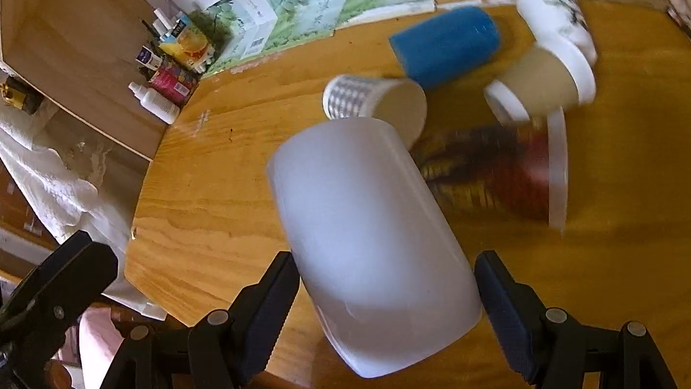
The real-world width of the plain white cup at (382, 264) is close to 5cm.
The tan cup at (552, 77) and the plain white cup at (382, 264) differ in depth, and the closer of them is the plain white cup.
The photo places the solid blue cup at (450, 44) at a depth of 26cm.
